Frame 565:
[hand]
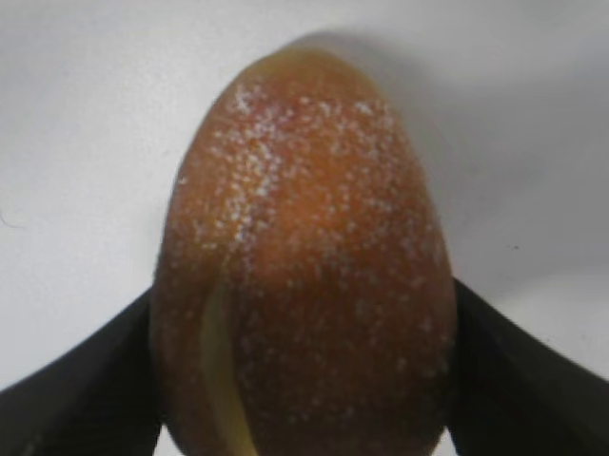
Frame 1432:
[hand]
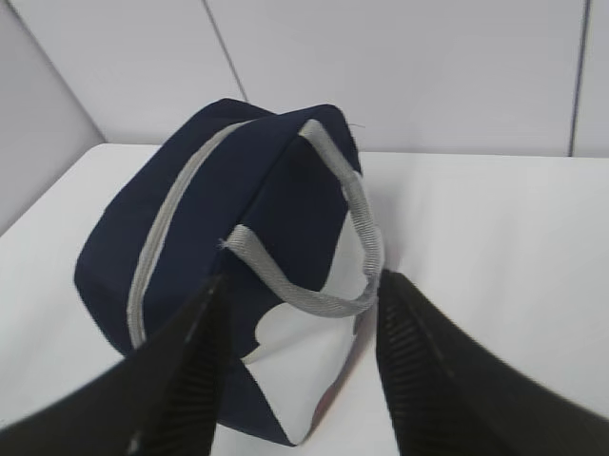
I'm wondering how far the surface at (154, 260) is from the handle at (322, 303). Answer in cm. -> 11.5
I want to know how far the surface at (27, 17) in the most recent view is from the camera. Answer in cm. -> 78.7
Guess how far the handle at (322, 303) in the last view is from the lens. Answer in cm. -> 31.9
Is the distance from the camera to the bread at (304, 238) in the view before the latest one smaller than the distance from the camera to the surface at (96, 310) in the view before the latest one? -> Yes.
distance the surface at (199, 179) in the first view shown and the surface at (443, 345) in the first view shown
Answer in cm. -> 5.6
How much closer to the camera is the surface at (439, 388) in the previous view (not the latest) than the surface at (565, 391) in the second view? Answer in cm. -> 27.6
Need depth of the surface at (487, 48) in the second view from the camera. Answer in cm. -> 46.9
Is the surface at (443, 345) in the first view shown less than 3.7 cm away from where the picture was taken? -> No.
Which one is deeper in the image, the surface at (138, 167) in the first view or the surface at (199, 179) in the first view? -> surface at (138, 167) in the first view
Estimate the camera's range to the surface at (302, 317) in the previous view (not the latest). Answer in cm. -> 7.9
